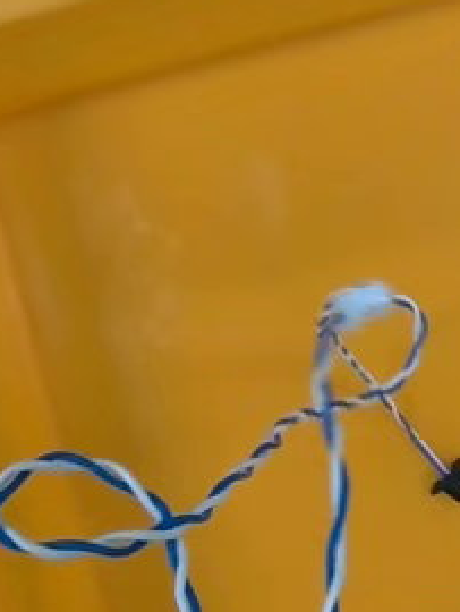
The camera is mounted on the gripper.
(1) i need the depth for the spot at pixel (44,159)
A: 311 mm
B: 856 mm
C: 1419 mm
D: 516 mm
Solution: A
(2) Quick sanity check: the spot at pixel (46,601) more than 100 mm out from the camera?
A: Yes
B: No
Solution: A
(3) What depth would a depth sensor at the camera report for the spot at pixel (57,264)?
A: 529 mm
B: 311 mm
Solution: B
